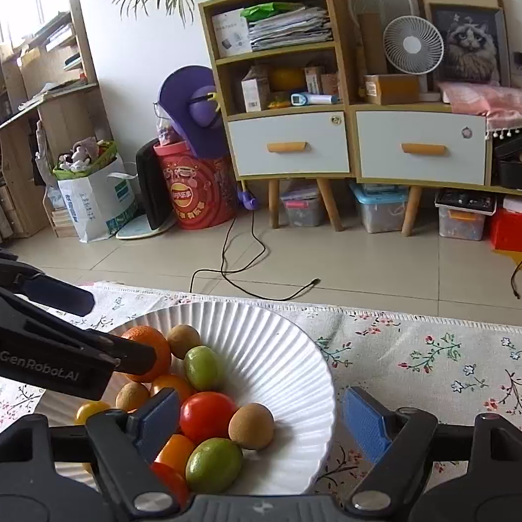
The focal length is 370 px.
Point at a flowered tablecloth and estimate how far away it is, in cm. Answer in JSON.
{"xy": [512, 367], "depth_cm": 22.9}
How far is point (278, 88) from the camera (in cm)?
100.6
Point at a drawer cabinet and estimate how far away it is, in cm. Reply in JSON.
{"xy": [413, 144], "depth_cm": 85.6}
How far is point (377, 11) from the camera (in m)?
0.809
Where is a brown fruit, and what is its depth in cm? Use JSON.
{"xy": [250, 419], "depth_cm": 19.7}
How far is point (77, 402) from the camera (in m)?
0.245
